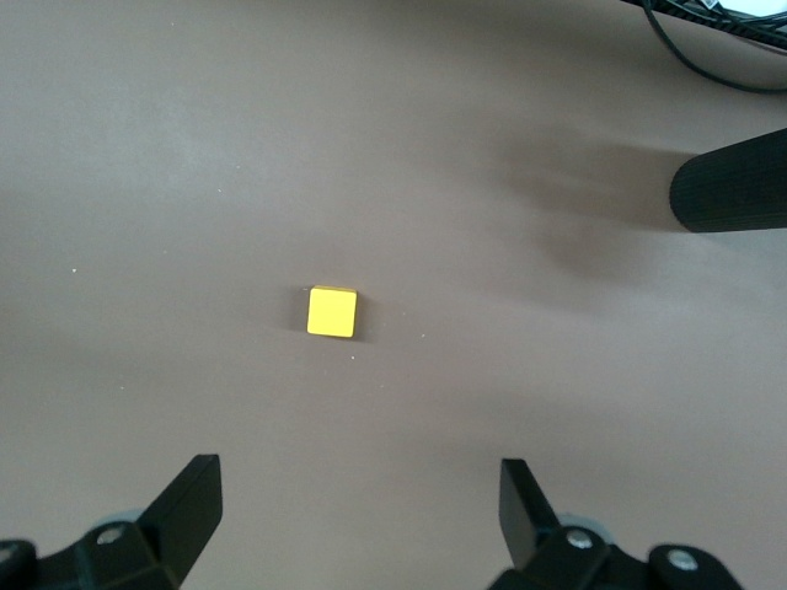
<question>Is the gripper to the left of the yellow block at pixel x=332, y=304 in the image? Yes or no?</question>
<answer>No</answer>
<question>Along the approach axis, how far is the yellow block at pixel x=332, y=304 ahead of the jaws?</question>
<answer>Approx. 35.8 centimeters</answer>
